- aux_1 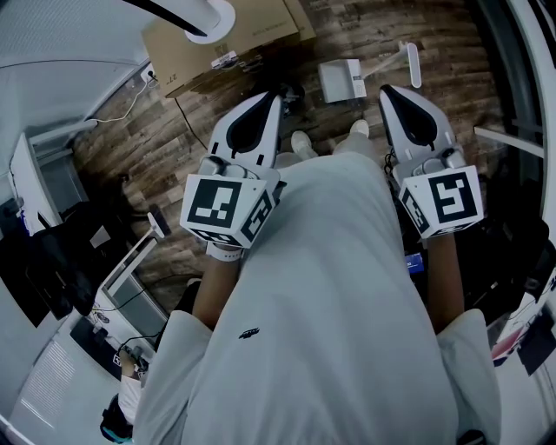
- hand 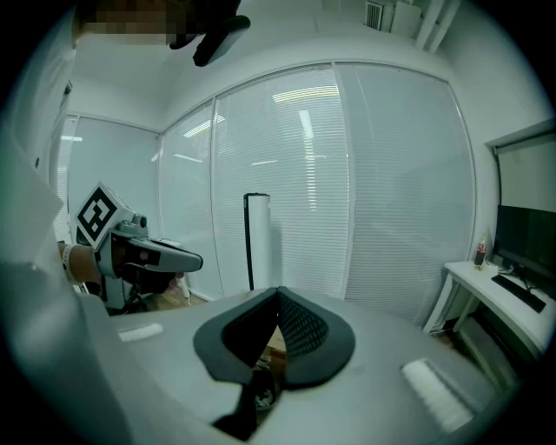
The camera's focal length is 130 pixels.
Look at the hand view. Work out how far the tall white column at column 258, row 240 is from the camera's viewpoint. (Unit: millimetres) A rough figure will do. 720 mm
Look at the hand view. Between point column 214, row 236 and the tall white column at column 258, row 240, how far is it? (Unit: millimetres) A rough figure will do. 710 mm
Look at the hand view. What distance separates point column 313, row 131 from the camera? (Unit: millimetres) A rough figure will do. 801 mm
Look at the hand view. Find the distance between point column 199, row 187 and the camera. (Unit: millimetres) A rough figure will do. 1189 mm
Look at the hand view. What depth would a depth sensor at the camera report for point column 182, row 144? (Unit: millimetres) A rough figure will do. 1222 mm
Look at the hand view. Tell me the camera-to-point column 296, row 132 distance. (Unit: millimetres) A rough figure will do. 836 mm
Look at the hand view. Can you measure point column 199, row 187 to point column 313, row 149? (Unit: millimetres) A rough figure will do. 1109 mm
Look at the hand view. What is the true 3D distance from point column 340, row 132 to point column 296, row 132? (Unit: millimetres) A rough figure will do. 305 mm
